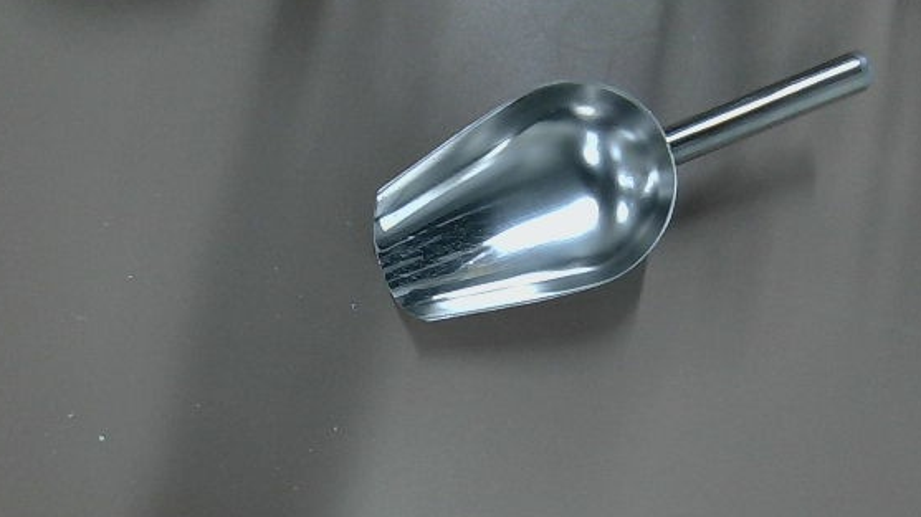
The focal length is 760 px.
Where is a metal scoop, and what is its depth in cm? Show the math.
Position in the image: (531, 200)
Edges: (600, 84), (650, 252)
Size in pixels = √((650 − 600)² + (252 − 84)²) = 175 px
Actual size ≈ 8.1 cm
Distance from the camera = focal length × actual size ÷ size in pixels = 760 × 8.1 ÷ 175 = 35.2 cm
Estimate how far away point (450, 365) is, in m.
0.39
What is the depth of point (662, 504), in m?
0.38
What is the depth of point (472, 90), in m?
0.40
